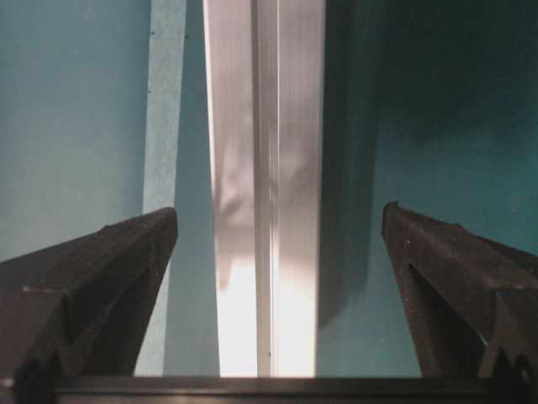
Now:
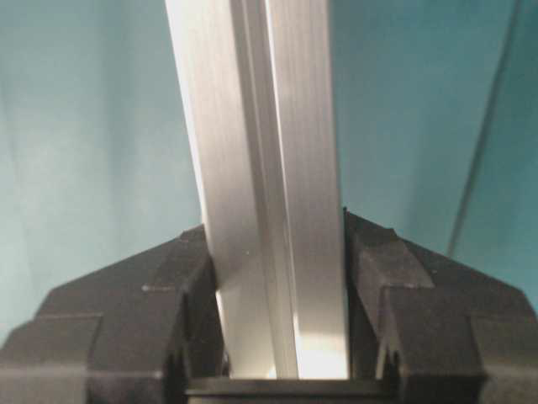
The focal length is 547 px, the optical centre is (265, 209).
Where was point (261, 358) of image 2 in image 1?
out of view
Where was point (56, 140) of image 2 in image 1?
out of view
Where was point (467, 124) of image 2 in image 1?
out of view
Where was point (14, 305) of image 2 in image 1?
out of view
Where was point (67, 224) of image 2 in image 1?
out of view
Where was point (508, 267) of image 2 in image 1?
out of view
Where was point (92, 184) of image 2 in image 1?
out of view
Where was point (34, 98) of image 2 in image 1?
out of view
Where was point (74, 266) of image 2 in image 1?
out of view
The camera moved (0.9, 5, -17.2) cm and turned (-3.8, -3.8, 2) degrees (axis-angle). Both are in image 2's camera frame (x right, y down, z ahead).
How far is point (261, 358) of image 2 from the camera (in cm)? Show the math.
In image 1: out of view, so can't triangulate
Estimated depth ≈ 12.8 cm
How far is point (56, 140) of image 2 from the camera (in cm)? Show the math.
In image 1: out of view, so can't triangulate
Estimated depth ≈ 39.5 cm
